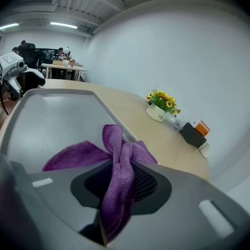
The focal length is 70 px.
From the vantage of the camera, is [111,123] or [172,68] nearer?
[111,123]

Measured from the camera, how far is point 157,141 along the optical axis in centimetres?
26.9

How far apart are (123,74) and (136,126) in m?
1.138

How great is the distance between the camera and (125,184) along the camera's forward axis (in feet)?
0.218

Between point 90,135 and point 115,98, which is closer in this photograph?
point 90,135

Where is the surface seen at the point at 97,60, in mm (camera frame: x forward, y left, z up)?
(1670, 804, 1892)

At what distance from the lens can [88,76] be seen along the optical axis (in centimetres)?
223.8

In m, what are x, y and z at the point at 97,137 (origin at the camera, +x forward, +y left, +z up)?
(0.152, 0.059, -0.026)

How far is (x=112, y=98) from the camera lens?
0.407 meters

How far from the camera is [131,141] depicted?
17.5 cm

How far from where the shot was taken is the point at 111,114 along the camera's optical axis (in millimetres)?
220

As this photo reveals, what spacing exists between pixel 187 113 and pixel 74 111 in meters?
0.823

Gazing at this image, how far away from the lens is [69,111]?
0.168m

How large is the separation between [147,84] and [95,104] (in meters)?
0.798

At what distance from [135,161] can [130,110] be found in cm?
30.6

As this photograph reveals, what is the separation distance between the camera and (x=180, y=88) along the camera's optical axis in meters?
0.568

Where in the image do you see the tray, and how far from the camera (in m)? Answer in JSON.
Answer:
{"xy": [56, 122], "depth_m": 0.126}

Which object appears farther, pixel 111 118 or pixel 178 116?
pixel 178 116
